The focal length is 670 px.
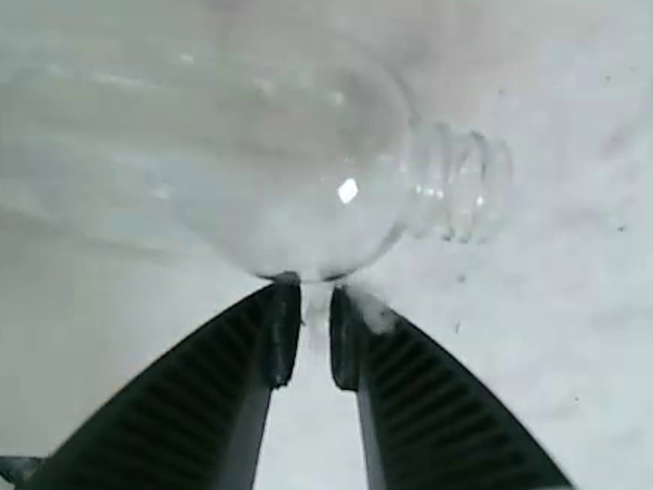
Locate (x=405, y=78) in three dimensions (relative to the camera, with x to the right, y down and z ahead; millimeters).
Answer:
(15, -33, 130)

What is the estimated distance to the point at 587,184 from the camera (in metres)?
0.138

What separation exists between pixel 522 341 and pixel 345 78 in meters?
0.072

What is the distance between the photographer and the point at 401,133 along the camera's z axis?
136mm

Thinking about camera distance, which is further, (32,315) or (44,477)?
(32,315)

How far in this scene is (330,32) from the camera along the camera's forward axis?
0.127 meters

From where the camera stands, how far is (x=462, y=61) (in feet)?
0.420

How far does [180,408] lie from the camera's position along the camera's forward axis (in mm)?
100

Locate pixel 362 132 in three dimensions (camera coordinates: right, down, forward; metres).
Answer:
(0.007, -0.023, 0.137)

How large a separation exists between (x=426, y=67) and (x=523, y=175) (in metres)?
0.030

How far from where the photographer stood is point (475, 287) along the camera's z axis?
148mm

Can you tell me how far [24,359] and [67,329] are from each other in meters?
0.013

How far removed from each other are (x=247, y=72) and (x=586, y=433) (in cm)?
11.7

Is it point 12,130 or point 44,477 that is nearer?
point 44,477

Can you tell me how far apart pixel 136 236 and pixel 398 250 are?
5.6 centimetres

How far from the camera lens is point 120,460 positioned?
0.088 meters

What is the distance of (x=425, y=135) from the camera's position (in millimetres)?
136

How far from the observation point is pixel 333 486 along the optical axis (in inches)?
6.66

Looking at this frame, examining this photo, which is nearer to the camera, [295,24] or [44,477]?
[44,477]

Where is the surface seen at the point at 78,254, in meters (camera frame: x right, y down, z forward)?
(-0.053, 0.002, 0.146)

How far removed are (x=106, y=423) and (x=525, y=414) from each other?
0.103m
